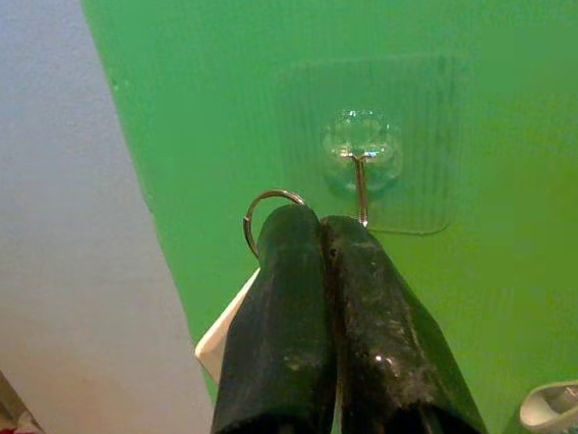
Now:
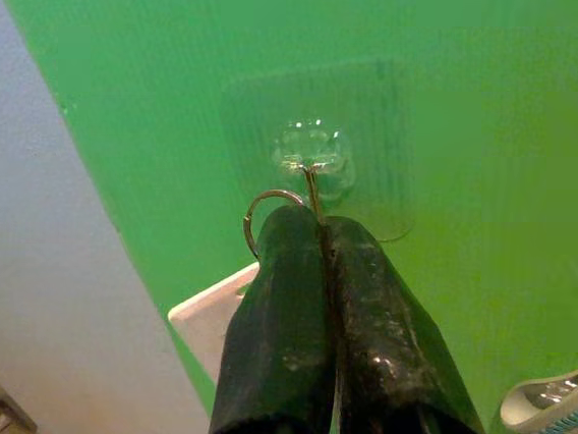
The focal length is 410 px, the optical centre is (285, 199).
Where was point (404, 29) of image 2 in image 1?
[469, 26]
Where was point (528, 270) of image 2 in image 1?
[565, 271]
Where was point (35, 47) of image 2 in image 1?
[96, 22]
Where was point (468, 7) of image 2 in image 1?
[534, 9]
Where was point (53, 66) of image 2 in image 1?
[111, 42]
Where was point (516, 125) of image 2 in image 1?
[569, 126]
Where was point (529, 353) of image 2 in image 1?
[556, 356]
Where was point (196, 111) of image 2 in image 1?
[250, 94]
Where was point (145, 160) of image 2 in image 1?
[189, 140]
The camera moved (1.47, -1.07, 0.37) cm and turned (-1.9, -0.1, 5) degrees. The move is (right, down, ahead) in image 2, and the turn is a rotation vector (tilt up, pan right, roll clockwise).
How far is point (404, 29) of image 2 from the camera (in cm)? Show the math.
Match in image 1: (469, 26)
Lens distortion: small
Without the rotation = (469, 26) rotated by (1.9, 0.1, -5) degrees = (456, -6)
Disparity in x = 456 - 404 = 52 px
Pixels from centre = 456 - 285 = 171 px
Depth = (focal length * move right - pixels from centre * move ahead) / disparity = (410 * 1.47 - 171 * 0.37) / 52 = (602.7 - 63.27) / 52 = 539.43 / 52 = 10.4 cm
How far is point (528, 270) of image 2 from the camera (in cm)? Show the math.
Match in image 1: (565, 271)
Lens distortion: small
Without the rotation = (565, 271) rotated by (1.9, 0.1, -5) degrees = (569, 233)
Disparity in x = 569 - 528 = 41 px
Pixels from centre = 569 - 285 = 284 px
Depth = (focal length * move right - pixels from centre * move ahead) / disparity = (410 * 1.47 - 284 * 0.37) / 41 = (602.7 - 105.08) / 41 = 497.62 / 41 = 12.1 cm
